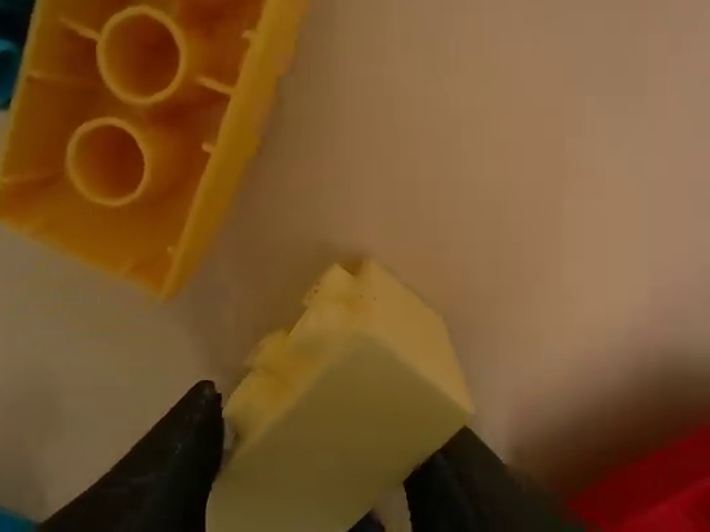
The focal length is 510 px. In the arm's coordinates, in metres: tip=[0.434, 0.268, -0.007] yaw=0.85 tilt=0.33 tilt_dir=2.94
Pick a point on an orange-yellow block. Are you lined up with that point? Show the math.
Orange-yellow block: pixel (75, 175)
Where the gripper would land: (308, 409)
Gap right in the picture ~ -0.033 m
Gap up in the picture ~ 0.045 m
Picture right, in the arm's axes = (cos(yaw), sin(yaw)) = (cos(0.85), sin(0.85)) = (0.660, 0.751)
Picture up, in the arm's axes = (-sin(yaw), cos(yaw)) = (-0.751, 0.660)
Move = gap right * picture right + gap up * picture up = -0.033 * (0.660, 0.751) + 0.045 * (-0.751, 0.660) = (-0.056, 0.005) m
Goal = tip + move = (0.434, 0.268) + (-0.056, 0.005) = (0.378, 0.273) m
Length of the move = sqrt((-0.056)**2 + 0.005**2) = 0.056 m
Lined up (within 0.02 m)? 0.056 >= 0.02, so no
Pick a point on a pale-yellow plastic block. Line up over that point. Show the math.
Pale-yellow plastic block: pixel (353, 396)
Where the gripper would land: (308, 409)
Gap right in the picture ~ 0.010 m
Gap up in the picture ~ 0.016 m
Picture right, in the arm's axes = (cos(yaw), sin(yaw)) = (cos(0.85), sin(0.85)) = (0.660, 0.751)
Picture up, in the arm's axes = (-sin(yaw), cos(yaw)) = (-0.751, 0.660)
Move = gap right * picture right + gap up * picture up = 0.010 * (0.660, 0.751) + 0.016 * (-0.751, 0.660) = (-0.005, 0.018) m
Goal = tip + move = (0.434, 0.268) + (-0.005, 0.018) = (0.429, 0.286) m
Length of the move = sqrt((-0.005)**2 + 0.018**2) = 0.019 m
Lined up already (within 0.02 m)? 0.019 < 0.02, so yes
